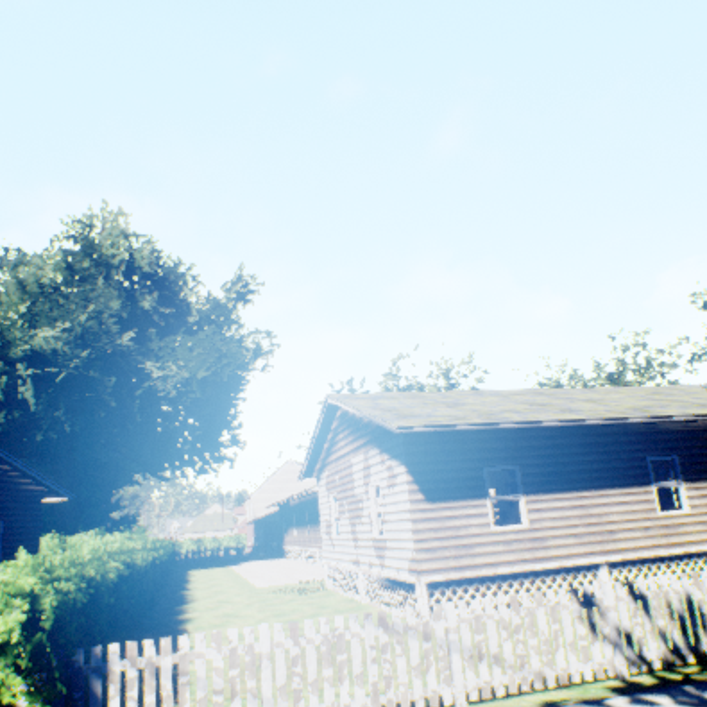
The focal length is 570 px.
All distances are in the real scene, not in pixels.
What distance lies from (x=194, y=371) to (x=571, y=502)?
3005 centimetres

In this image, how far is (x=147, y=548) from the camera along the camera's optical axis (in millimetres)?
20248

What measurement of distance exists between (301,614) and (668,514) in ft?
34.6

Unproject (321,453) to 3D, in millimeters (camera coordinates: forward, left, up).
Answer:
(22741, 1324, -4153)

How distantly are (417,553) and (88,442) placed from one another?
112 feet

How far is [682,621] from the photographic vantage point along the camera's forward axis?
27.5ft

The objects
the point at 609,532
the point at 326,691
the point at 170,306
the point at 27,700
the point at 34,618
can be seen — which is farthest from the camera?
the point at 170,306

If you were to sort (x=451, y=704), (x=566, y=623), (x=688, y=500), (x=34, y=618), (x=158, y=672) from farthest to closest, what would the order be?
(x=688, y=500) > (x=158, y=672) > (x=566, y=623) > (x=451, y=704) > (x=34, y=618)

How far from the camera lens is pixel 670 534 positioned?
15433 mm

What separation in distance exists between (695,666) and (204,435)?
41033 mm

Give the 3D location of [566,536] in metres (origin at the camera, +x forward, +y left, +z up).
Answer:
(14.60, -5.45, -4.77)

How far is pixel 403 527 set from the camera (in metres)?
14.1

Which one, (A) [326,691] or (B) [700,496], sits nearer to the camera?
(A) [326,691]

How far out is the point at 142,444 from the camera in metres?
40.9

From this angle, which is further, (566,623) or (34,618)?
(566,623)

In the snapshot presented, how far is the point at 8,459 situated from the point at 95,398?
18.1m

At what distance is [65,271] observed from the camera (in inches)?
1810

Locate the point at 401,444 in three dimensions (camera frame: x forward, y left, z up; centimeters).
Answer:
(1423, -119, -236)

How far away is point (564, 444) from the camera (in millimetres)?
15402

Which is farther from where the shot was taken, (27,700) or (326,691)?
(326,691)

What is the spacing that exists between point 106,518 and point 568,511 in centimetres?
3789

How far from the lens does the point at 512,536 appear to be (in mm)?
14202

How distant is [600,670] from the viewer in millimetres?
7806
